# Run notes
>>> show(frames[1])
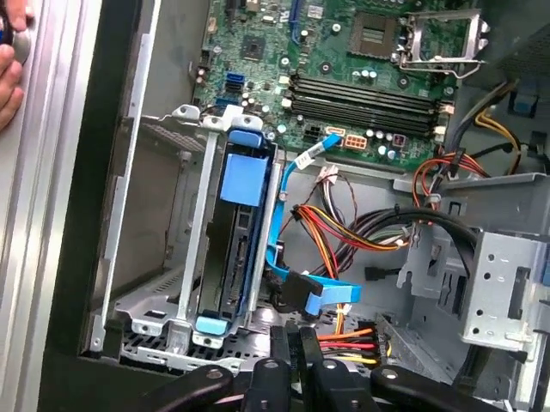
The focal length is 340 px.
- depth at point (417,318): 31.6 centimeters
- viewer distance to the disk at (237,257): 19.3 centimeters
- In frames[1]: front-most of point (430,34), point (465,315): Point (465,315)
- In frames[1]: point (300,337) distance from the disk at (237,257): 6.7 centimeters
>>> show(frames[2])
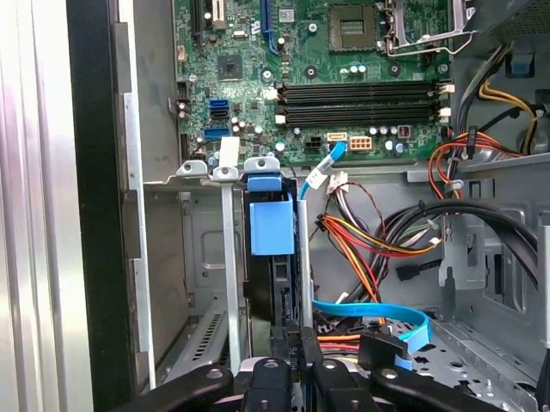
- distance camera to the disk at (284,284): 17.2 centimeters
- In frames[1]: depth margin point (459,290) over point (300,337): 18.5 centimeters
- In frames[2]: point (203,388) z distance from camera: 9.7 centimeters
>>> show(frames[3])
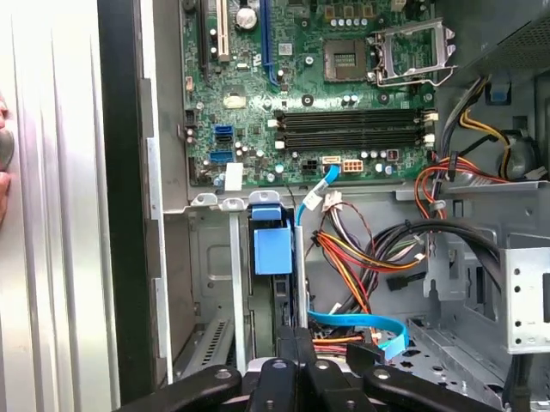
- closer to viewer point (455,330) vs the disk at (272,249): The disk at (272,249)
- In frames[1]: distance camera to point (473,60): 29.2 centimeters
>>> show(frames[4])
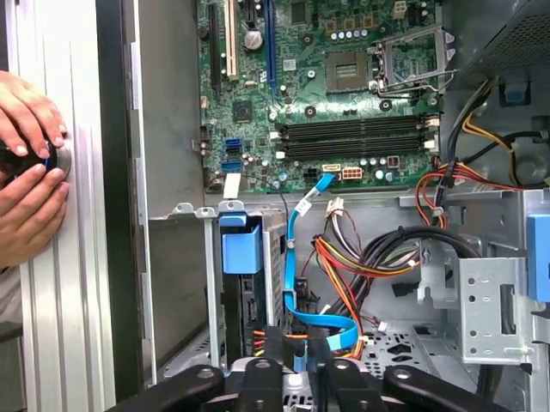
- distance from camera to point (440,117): 32.3 centimeters
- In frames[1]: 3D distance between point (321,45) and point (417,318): 27.3 centimeters
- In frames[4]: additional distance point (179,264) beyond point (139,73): 9.6 centimeters
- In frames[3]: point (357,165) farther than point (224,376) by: 21.9 centimeters
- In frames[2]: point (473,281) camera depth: 26.7 centimeters
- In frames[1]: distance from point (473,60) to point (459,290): 21.0 centimeters
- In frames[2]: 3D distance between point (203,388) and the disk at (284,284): 8.0 centimeters
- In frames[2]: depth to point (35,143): 32.1 centimeters
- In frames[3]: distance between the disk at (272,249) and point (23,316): 31.9 centimeters
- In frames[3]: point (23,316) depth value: 35.2 centimeters
